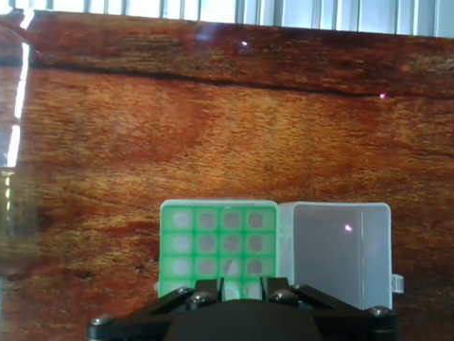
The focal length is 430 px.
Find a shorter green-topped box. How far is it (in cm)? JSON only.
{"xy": [218, 232], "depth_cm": 30.6}
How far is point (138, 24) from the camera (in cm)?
44.8
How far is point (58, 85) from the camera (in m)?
0.446
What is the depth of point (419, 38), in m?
0.446
